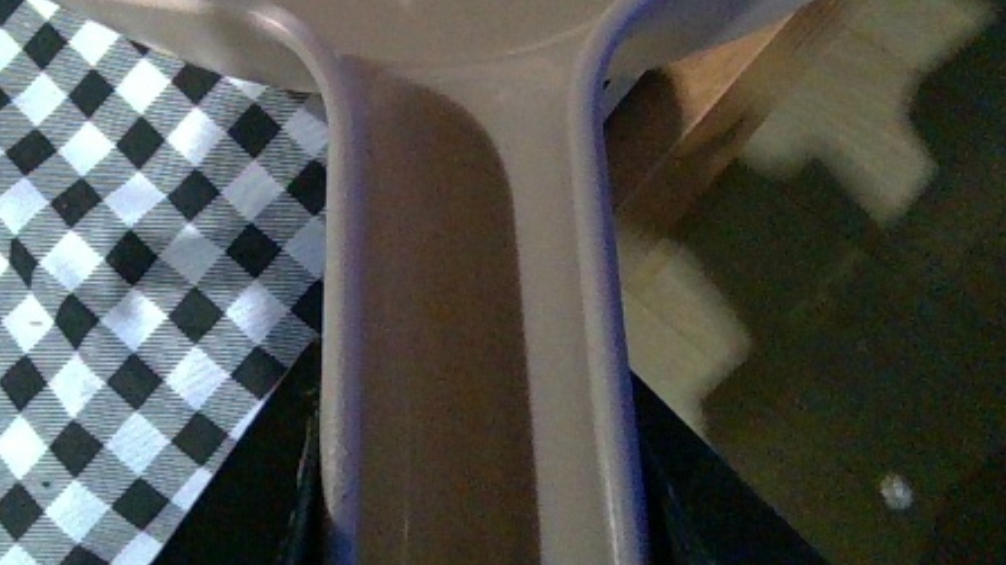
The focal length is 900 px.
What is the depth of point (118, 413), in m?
0.21
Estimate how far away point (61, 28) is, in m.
0.23
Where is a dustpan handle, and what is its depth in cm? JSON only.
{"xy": [475, 381], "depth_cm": 9.3}
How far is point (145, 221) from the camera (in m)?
0.21
